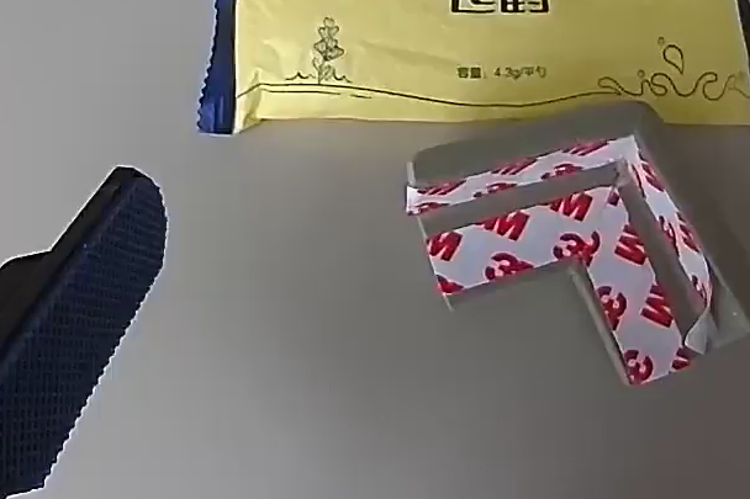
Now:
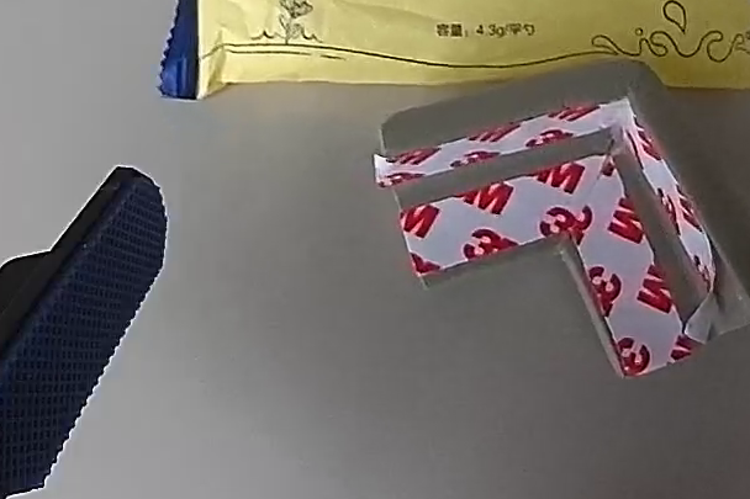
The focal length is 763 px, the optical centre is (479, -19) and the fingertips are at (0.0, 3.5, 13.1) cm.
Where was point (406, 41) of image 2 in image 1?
[430, 82]
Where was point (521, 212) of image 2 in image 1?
[536, 238]
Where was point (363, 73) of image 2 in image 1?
[390, 111]
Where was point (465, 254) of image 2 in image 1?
[486, 276]
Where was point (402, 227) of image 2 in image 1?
[429, 252]
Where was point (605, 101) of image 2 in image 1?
[612, 138]
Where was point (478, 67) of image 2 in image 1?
[495, 106]
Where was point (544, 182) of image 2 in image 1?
[557, 210]
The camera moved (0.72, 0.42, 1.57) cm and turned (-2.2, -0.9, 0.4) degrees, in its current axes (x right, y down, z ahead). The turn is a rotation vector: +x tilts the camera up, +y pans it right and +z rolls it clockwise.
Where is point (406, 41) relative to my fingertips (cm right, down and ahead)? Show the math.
Match in image 1: (430, 82)
Lens distortion: small
With the camera's turn undone = (430, 82) rotated by (2.2, 0.9, -0.4) degrees = (443, 53)
Shift in x = 443 - 406 = 37 px
Pixels from centre = 443 - 479 = -36 px
Depth = (focal length × move right - pixels from centre × move ahead) / shift = (763 × 0.72 - (-36) × 1.57) / 37 = (549.36 - (-56.52)) / 37 = 605.88 / 37 = 16.4 cm
Right of the camera = (x - centre x) × depth / focal length = (406 - 479) × 16.4 / 763 = -1.6 cm
Down from the camera = (y - centre y) × depth / focal length = (41 - (-19)) × 16.4 / 763 = 1.3 cm
From the fingertips = (right, down, depth) - fingertips = (-1.6, 1.3, 16.4) - (0.0, 3.5, 13.1) = (-1.6, -2.2, 3.3) cm
Would the fingertips close on that exact spot? no
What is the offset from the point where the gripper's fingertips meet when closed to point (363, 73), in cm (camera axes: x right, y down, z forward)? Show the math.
Match in image 1: (390, 111)
Lens distortion: small
With the camera's turn undone = (390, 111) rotated by (2.2, 0.9, -0.4) degrees = (403, 81)
Shift in x = 403 - 363 = 40 px
Pixels from centre = 403 - 479 = -76 px
Depth = (focal length × move right - pixels from centre × move ahead) / shift = (763 × 0.72 - (-76) × 1.57) / 40 = (549.36 - (-119.32)) / 40 = 668.68 / 40 = 16.7 cm
Right of the camera = (x - centre x) × depth / focal length = (363 - 479) × 16.7 / 763 = -2.5 cm
Down from the camera = (y - centre y) × depth / focal length = (73 - (-19)) × 16.7 / 763 = 2.0 cm
From the fingertips = (right, down, depth) - fingertips = (-2.5, 2.0, 16.7) - (0.0, 3.5, 13.1) = (-2.5, -1.5, 3.6) cm
Would the fingertips close on that exact spot? no
